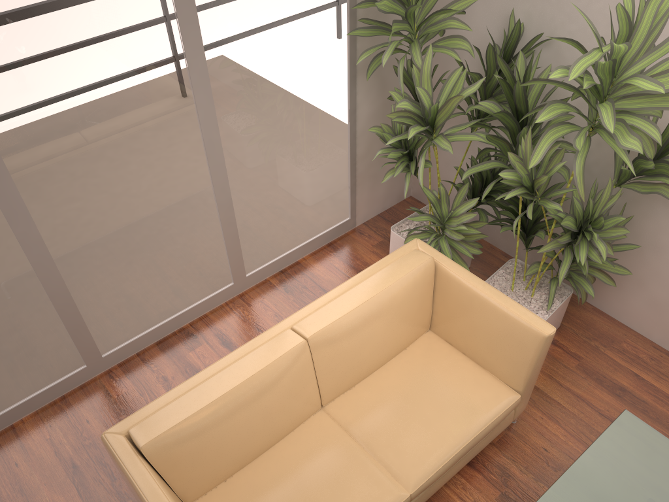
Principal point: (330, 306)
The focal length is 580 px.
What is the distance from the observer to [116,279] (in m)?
3.14

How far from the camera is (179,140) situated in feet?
9.61

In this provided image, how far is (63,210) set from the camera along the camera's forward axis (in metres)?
2.72

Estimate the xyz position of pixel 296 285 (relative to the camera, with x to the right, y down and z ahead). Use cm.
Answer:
(-23, -15, 392)

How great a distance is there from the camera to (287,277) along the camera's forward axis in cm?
398

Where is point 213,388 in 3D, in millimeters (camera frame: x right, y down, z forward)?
(-473, 329, 2330)

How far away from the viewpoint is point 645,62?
2.09 meters

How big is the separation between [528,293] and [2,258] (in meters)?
2.78

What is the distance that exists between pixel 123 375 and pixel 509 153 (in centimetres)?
246

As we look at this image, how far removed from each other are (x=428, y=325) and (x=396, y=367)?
12.3 inches

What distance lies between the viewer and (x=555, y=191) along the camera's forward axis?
2.68 meters

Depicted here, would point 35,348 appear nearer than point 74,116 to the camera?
No

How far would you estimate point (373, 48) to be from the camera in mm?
2977

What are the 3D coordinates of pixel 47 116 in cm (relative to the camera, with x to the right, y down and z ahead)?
(-120, -81, 244)

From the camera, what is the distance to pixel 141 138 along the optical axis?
278 centimetres

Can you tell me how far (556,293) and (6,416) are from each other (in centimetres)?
318

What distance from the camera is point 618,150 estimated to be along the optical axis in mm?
2257

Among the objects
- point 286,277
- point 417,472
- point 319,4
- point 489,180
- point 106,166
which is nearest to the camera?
point 417,472

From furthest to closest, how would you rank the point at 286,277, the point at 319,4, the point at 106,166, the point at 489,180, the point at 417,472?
the point at 286,277 > the point at 489,180 > the point at 319,4 > the point at 106,166 > the point at 417,472

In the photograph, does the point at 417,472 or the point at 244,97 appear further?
the point at 244,97

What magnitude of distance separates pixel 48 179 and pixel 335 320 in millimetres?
1436

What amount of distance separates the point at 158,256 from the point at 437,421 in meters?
1.77

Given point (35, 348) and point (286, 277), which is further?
point (286, 277)
